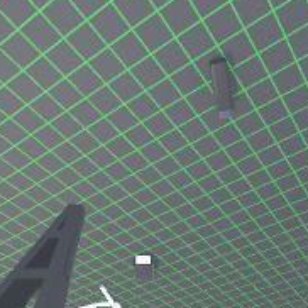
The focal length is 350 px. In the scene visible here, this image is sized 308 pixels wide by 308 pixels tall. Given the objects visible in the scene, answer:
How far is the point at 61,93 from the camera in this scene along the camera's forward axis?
0.759 ft

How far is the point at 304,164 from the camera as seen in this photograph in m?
0.26

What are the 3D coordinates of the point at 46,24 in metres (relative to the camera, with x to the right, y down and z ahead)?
(-0.057, -0.069, 0.204)

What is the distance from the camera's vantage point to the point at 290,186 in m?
0.28

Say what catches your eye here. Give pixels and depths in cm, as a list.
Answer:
- plug [222,87]: 21.4 cm

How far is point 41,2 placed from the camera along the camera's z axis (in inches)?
7.74

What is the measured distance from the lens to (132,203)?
296 mm

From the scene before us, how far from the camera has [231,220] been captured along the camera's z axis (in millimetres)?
306

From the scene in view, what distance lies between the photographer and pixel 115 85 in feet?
0.74

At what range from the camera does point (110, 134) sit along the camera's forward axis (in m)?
0.25
